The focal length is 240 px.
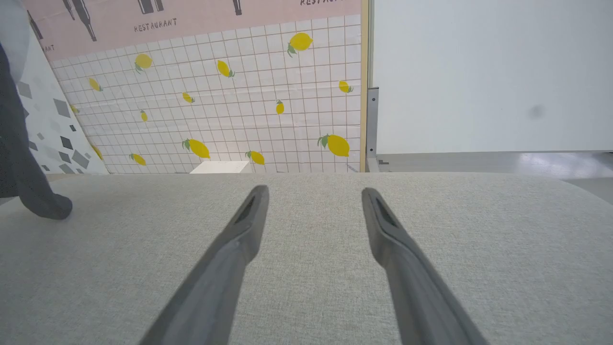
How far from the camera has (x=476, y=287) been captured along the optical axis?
193 mm

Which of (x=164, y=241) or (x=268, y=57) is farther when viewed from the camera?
(x=268, y=57)

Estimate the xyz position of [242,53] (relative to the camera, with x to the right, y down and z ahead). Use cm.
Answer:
(-21.3, -39.0, 77.9)

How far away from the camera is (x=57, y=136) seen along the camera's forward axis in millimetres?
1101

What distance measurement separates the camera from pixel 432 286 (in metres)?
0.063

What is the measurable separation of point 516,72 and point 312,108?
2.465 ft

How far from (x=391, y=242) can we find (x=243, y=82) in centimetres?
85.6

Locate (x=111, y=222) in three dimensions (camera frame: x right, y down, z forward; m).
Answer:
(-0.274, 0.072, 0.324)

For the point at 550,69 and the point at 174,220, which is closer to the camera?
the point at 174,220

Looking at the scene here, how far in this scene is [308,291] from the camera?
0.665 feet

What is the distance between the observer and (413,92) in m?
0.916

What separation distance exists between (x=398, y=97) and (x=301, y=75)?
413 millimetres

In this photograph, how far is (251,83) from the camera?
822 mm

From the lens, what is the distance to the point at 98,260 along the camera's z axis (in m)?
0.259

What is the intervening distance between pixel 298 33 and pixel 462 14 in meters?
0.564

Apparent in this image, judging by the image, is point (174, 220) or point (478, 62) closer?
point (174, 220)

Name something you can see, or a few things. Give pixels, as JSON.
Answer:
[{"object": "dark sleeve", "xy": [28, 191]}]

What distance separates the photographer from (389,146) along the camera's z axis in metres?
1.043
